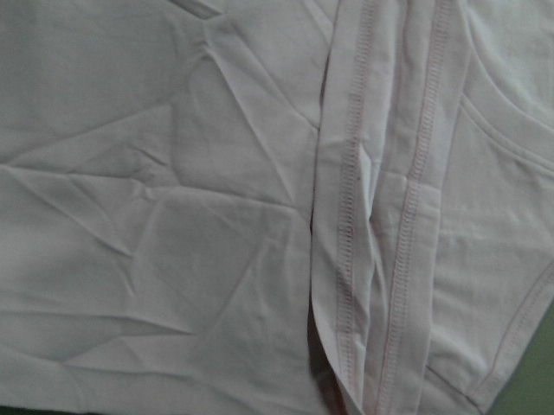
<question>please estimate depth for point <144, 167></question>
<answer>7.7 inches</answer>
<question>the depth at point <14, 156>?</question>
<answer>7.5 inches</answer>
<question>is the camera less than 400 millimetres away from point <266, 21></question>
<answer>yes</answer>
